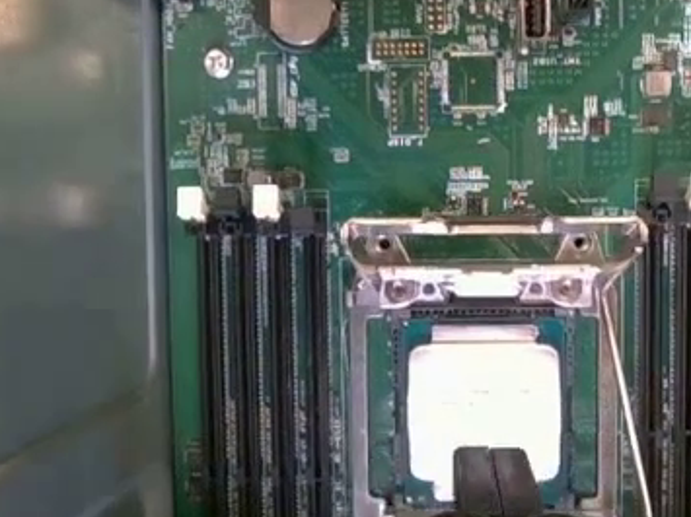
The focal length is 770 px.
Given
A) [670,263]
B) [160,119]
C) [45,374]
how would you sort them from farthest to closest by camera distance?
1. [160,119]
2. [670,263]
3. [45,374]

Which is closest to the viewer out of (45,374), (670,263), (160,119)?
(45,374)

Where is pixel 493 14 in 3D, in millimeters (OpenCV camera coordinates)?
(41, -68, 210)

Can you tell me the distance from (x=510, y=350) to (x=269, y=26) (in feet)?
0.366

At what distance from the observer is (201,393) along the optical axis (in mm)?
224

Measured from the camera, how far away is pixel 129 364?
209 mm

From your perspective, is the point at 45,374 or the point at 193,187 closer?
the point at 45,374

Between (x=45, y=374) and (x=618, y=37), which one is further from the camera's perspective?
(x=618, y=37)

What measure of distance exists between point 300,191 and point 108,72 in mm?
59

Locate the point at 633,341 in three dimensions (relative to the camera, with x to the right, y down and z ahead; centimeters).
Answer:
(8.0, 2.3, 20.7)

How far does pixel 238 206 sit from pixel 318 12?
2.29 inches

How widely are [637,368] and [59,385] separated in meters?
0.147

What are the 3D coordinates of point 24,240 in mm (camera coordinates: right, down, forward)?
(-64, -4, 160)

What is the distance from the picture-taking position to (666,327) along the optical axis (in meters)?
0.205

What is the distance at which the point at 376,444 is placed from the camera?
0.718 feet

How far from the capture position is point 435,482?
213 mm

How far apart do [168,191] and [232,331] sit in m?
0.044

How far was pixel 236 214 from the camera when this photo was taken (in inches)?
8.08

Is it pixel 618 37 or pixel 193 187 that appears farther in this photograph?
pixel 193 187

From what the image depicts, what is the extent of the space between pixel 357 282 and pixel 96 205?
0.232 feet

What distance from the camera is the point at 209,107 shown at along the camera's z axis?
223 millimetres

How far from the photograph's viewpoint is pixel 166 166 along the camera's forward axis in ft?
0.743

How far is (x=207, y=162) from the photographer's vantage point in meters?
0.224
